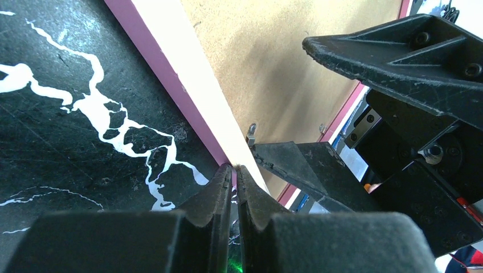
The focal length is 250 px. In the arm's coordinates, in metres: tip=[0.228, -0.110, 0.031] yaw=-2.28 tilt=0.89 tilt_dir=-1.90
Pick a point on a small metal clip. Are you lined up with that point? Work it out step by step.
Small metal clip: at (251, 132)
Going straight down, the gripper lands at: (213, 157)
Gap right in the picture ≈ 0.026 m
Gap up in the picture ≈ 0.010 m
Picture right, in the arm's axes = (cos(yaw), sin(yaw)) = (cos(-2.28), sin(-2.28)) = (-0.651, -0.759)
Picture up, in the arm's axes = (-sin(yaw), cos(yaw)) = (0.759, -0.651)
Move = gap right × picture right + gap up × picture up = 0.026 × (-0.651, -0.759) + 0.010 × (0.759, -0.651) = (-0.009, -0.026) m
New position = tip + move = (0.228, -0.110) + (-0.009, -0.026) = (0.219, -0.136) m
Distance to move = √((-0.009)² + (-0.026)²) = 0.028 m
Lined up (within 0.02 m)? 0.028 ≥ 0.02, so no
